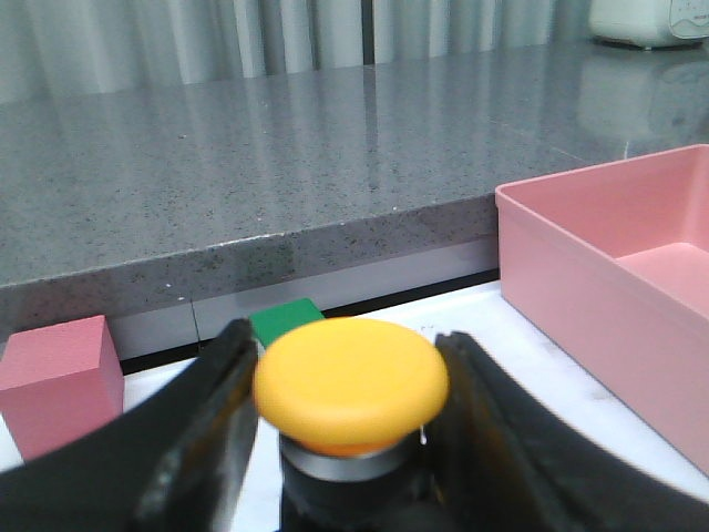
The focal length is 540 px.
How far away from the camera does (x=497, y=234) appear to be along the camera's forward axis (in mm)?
492

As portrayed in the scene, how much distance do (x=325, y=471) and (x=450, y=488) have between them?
0.080 feet

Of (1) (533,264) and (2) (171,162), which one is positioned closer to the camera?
(1) (533,264)

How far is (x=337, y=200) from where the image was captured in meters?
0.466

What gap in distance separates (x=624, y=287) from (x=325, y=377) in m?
0.293

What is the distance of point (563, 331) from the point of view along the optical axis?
1.345 feet

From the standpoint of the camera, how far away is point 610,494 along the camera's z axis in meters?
0.064

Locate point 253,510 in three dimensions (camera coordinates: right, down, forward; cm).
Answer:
(-5.8, 15.4, 31.3)

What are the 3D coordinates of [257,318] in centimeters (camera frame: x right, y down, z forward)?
(-7.2, 5.7, 39.8)

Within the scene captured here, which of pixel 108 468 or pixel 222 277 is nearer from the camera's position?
pixel 108 468

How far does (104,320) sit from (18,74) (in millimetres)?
705

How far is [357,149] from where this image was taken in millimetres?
589

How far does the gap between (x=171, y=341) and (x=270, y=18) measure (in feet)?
2.398

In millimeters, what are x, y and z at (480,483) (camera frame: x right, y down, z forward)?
(20, 38, 86)

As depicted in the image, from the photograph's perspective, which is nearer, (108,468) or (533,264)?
(108,468)

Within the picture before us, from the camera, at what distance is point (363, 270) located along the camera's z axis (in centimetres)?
46.1

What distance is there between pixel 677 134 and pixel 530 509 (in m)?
0.625

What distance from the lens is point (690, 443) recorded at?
0.319 meters

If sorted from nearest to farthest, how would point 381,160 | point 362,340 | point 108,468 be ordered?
point 108,468, point 362,340, point 381,160

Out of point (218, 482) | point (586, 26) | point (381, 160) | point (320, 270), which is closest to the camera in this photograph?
point (218, 482)

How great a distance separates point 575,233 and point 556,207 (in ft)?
0.131

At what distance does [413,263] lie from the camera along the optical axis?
0.476 m

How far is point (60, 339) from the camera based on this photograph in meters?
0.364
